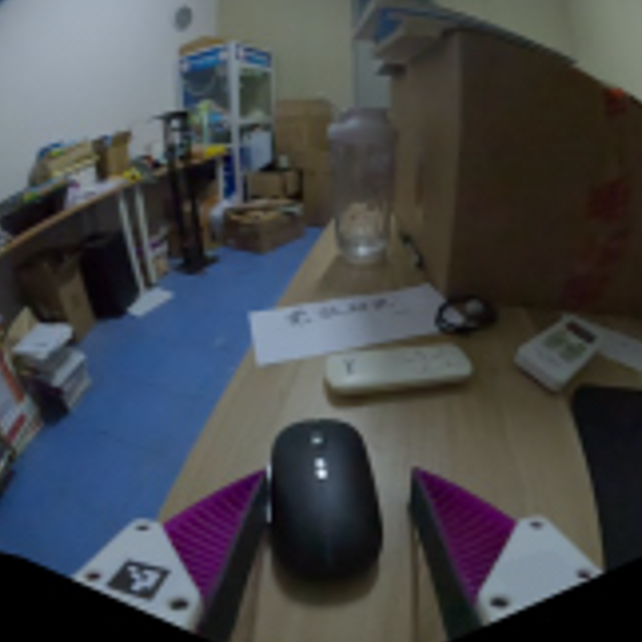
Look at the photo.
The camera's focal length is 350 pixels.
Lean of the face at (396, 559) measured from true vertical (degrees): 90
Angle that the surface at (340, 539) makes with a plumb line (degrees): 61
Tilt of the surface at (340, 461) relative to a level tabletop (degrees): 18
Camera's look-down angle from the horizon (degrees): 32
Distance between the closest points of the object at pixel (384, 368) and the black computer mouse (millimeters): 62
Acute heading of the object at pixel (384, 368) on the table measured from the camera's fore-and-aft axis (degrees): 86
